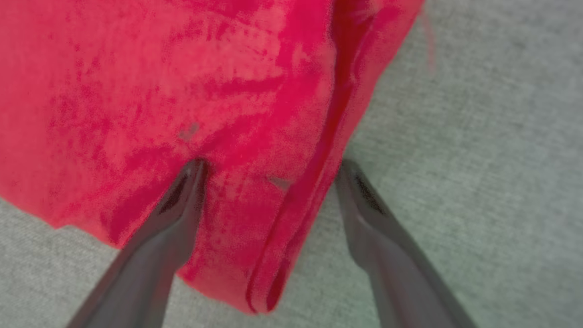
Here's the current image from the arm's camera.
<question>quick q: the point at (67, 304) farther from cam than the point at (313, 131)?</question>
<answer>yes</answer>
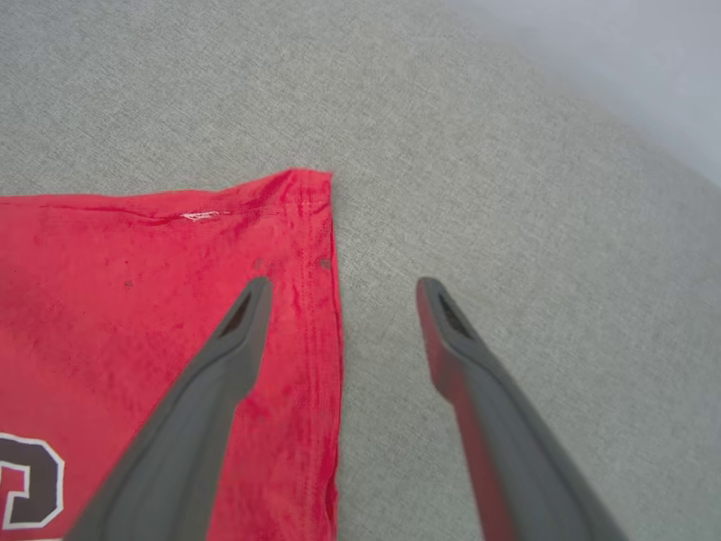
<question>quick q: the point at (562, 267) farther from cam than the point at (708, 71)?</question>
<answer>no</answer>
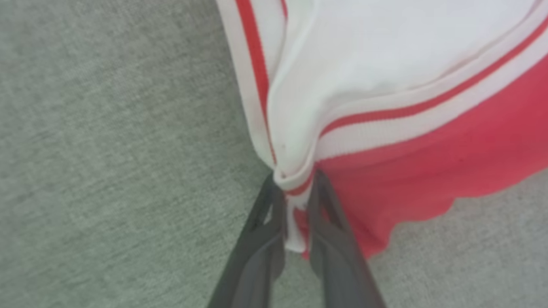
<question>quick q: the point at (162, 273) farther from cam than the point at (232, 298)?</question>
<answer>yes</answer>
